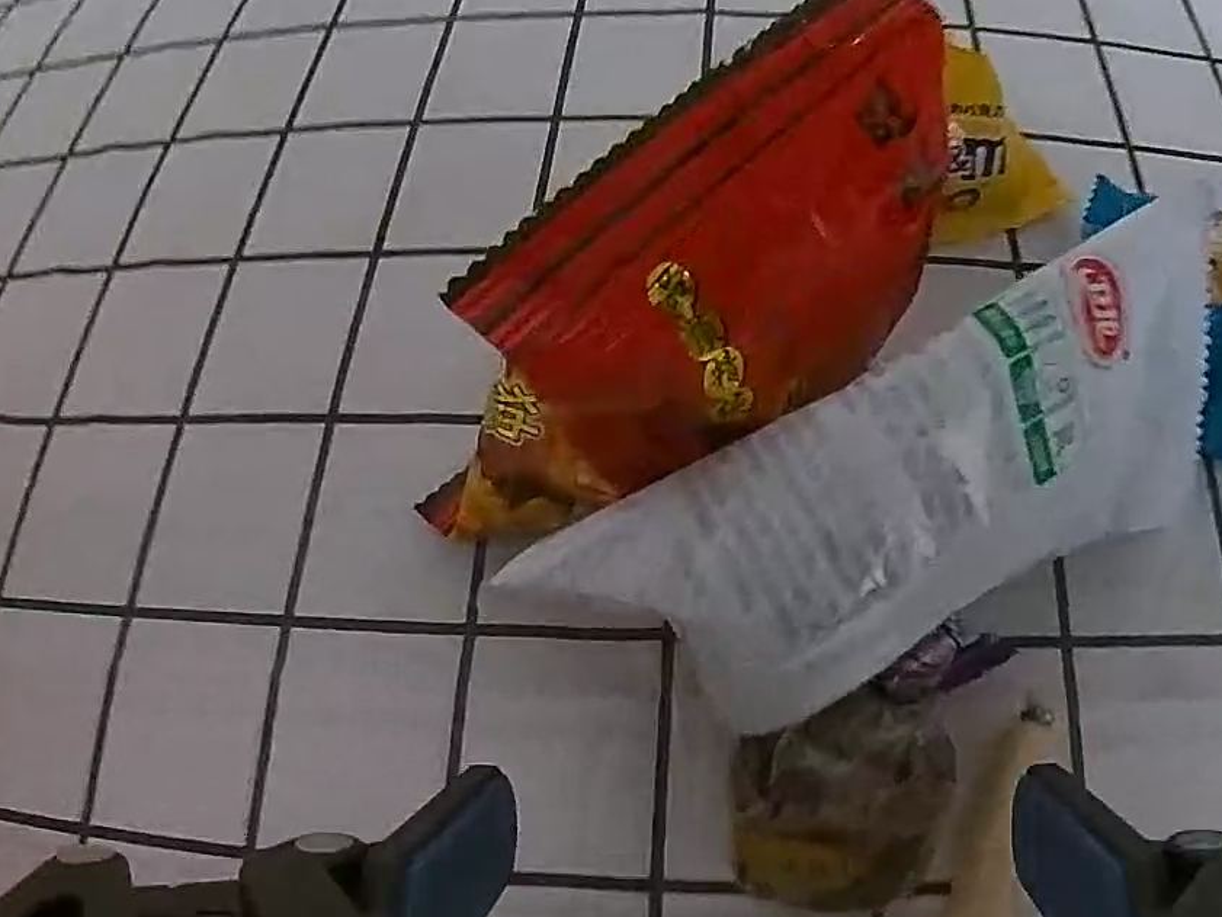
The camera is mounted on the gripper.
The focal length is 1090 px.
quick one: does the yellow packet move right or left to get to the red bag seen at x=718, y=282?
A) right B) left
B
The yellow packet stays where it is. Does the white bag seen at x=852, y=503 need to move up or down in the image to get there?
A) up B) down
A
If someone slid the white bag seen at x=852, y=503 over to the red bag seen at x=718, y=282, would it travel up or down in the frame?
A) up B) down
A
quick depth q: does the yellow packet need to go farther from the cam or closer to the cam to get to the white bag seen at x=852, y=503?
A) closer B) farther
A
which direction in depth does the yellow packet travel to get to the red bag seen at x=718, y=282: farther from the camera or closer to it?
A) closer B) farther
A
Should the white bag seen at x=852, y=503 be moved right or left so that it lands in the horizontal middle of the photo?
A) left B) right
A
